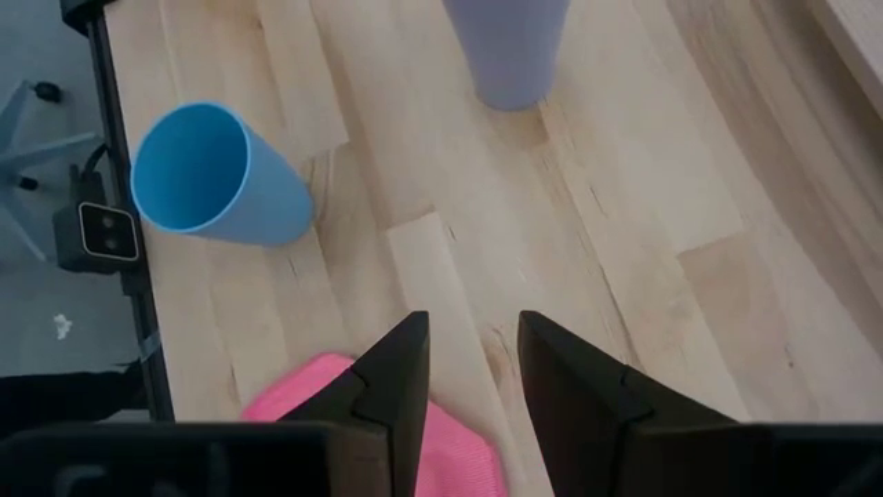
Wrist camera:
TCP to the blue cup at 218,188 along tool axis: 0.220 meters
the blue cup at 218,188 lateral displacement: 0.168 meters left
